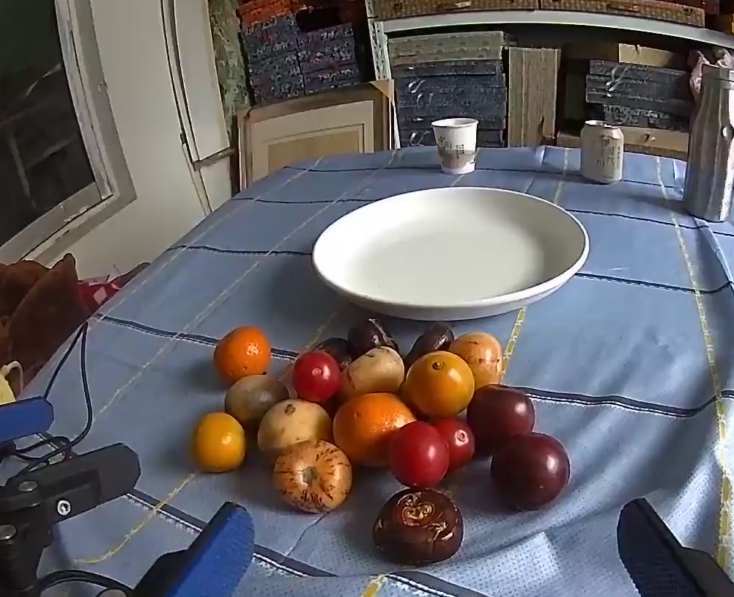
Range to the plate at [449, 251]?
44.6 cm.
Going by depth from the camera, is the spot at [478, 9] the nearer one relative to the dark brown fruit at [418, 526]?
No.
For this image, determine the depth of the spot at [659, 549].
6.9 cm.
